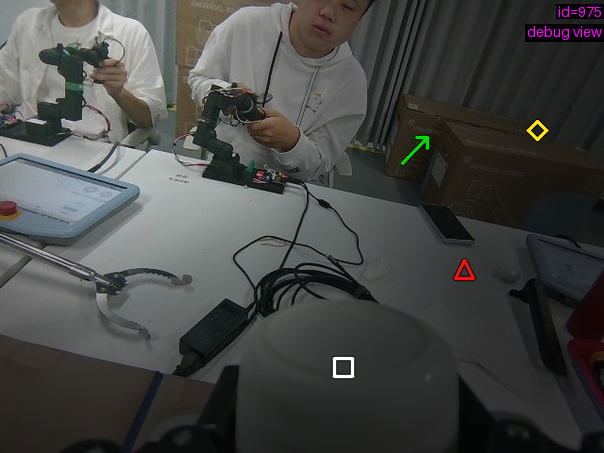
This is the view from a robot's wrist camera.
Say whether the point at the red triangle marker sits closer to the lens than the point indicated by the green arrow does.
Yes
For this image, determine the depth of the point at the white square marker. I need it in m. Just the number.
0.10
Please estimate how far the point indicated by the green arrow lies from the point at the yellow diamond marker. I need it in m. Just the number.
0.79
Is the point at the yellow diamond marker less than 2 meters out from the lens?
No
